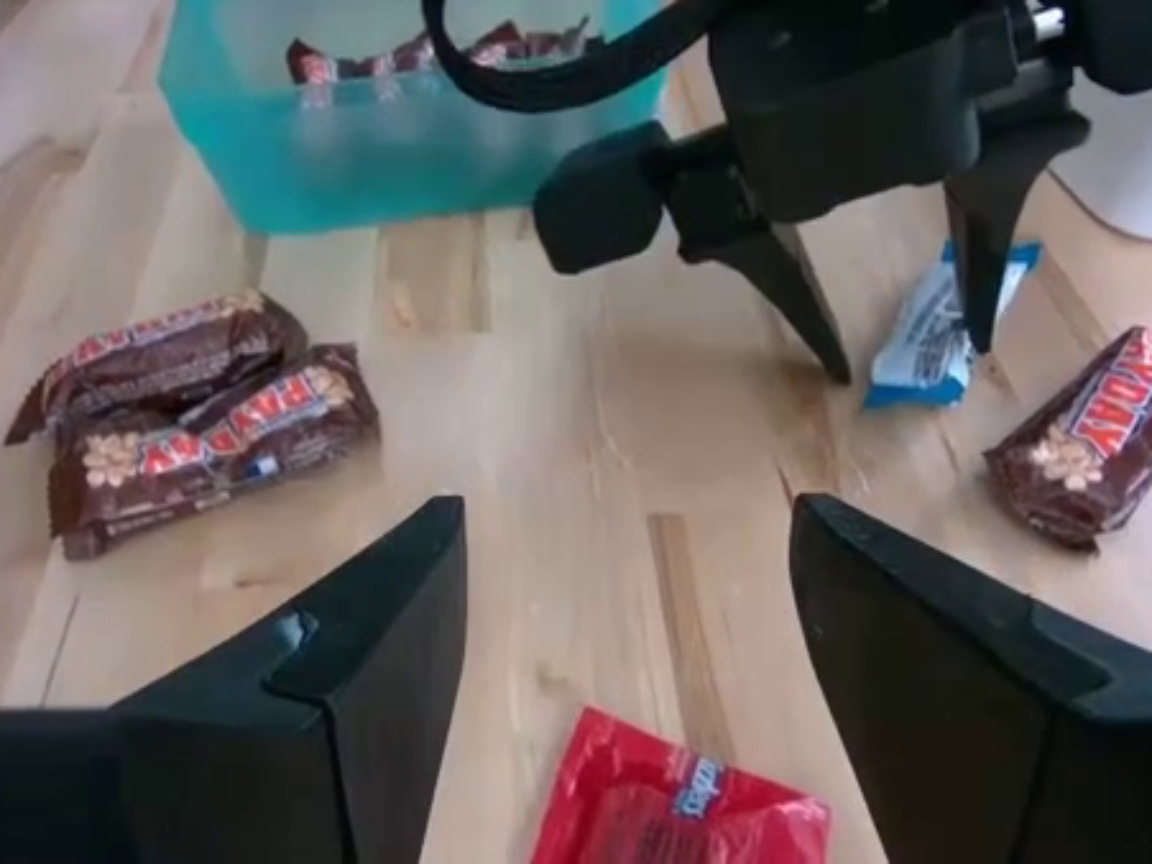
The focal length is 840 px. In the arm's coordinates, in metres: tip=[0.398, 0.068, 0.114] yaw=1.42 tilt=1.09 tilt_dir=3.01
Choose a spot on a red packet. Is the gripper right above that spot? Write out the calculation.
Red packet: at (678, 803)
Spot straight below the gripper: (639, 807)
Error right in the image ≈ 0.009 m
Error up in the image ≈ 0.000 m
Image right, in the arm's axes = (cos(yaw), sin(yaw)) = (cos(1.42), sin(1.42)) = (0.150, 0.989)
Image up, in the arm's axes = (-sin(yaw), cos(yaw)) = (-0.989, 0.150)
Move = error right · image right + error up · image up = 0.009 · (0.150, 0.989) + 0.000 · (-0.989, 0.150) = (0.001, 0.009) m
Goal = tip + move = (0.398, 0.068) + (0.001, 0.009) = (0.399, 0.077) m
Distance to move = √(0.001² + 0.009²) = 0.009 m
Lined up (within 0.02 m)? 0.009 < 0.02, so yes
